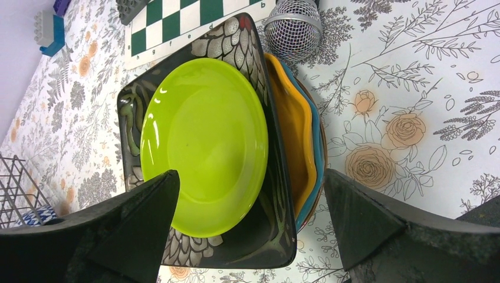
The vertical direction in the picture that takes the lime-green plate at (x=203, y=137) to the black floral plate at (x=257, y=246) is down.
From the camera's view, the lime-green plate at (x=203, y=137) is located, with respect to the hand, on the left.
